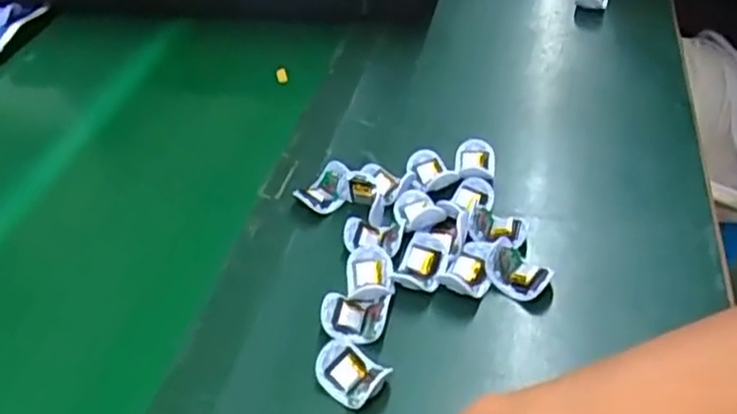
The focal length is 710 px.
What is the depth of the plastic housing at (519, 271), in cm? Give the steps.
Endpoints: (488, 254), (544, 291)
Physical span ~ 4.4 cm
Span in the image = sqrt((544 - 488)**2 + (291 - 254)**2) = 67 px
Distance = focal length * physical span / span in the image = 710 * 4.4 / 67 = 46.6 cm
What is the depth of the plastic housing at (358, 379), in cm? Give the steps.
Endpoints: (318, 354), (379, 392)
Physical span ~ 4.2 cm
Span in the image = sqrt((379 - 318)**2 + (392 - 354)**2) = 72 px
Distance = focal length * physical span / span in the image = 710 * 4.2 / 72 = 41.4 cm
